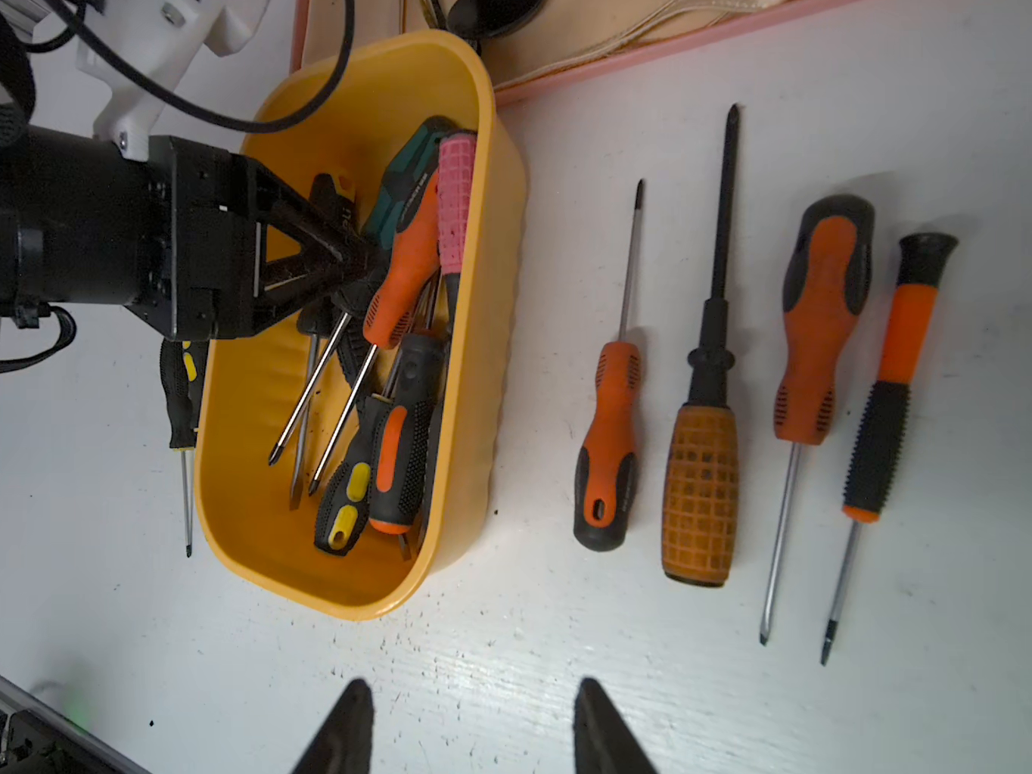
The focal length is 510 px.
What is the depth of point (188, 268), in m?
0.182
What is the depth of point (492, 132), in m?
0.208
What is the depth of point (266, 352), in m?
0.302
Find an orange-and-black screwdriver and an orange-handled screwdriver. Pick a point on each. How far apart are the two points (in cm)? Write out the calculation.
Orange-and-black screwdriver: at (924, 246), depth: about 17.3 cm
Orange-handled screwdriver: at (607, 470), depth: about 20.9 cm
Offset across the image: about 12.4 cm
Depth offset = 20.9 - 17.3 = 3.6 cm
Distance = sqrt(offset across the image^2 + depth offset^2) = sqrt(12.4^2 + 3.6^2) = 12.9 cm
